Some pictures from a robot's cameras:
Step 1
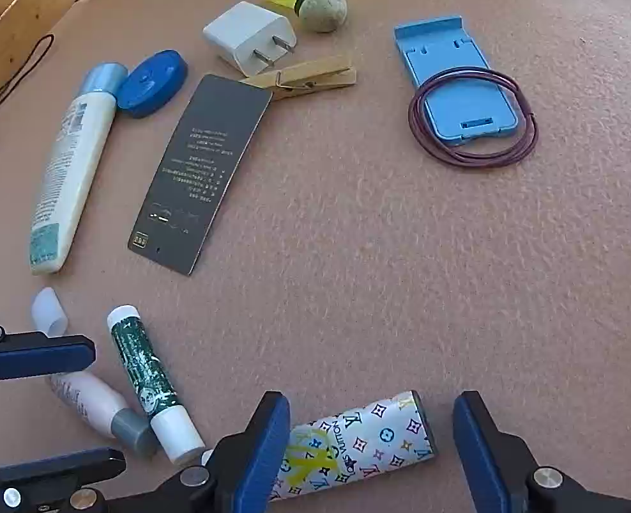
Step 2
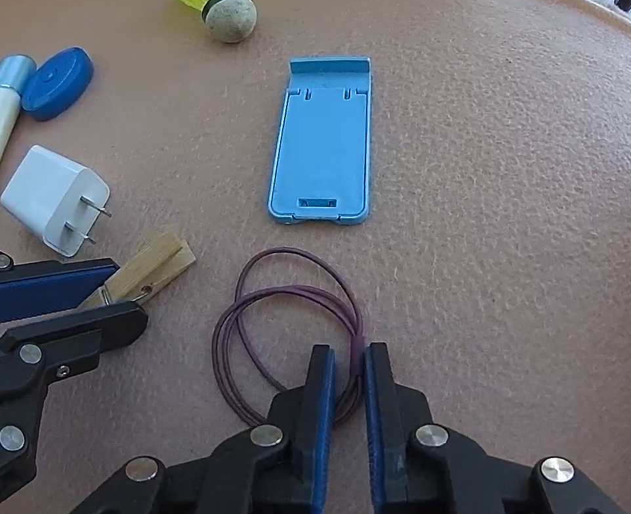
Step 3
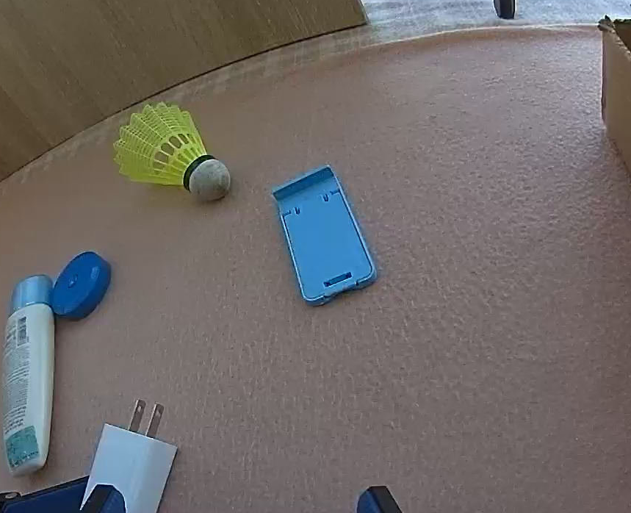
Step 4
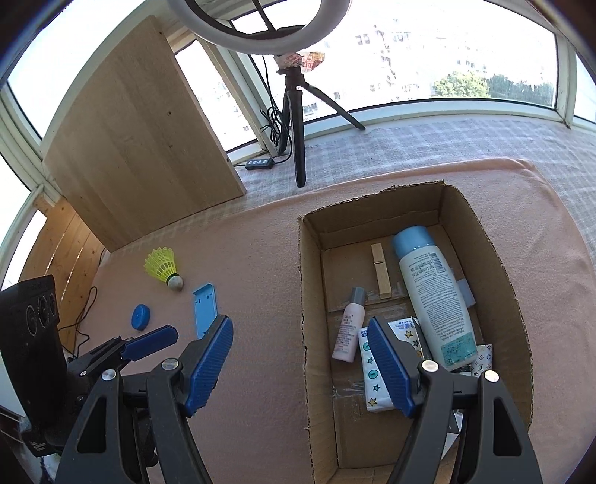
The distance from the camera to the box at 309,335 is 7.0 in.
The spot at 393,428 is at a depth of 5.9 in.
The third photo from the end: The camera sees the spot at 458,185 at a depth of 5.7 in.
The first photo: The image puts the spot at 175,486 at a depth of 2.8 in.
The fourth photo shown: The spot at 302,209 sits 13.1 in from the camera.
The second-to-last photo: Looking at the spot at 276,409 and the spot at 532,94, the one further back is the spot at 532,94.
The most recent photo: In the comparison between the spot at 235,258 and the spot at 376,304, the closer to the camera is the spot at 376,304.
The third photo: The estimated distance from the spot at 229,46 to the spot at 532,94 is 10.2 in.
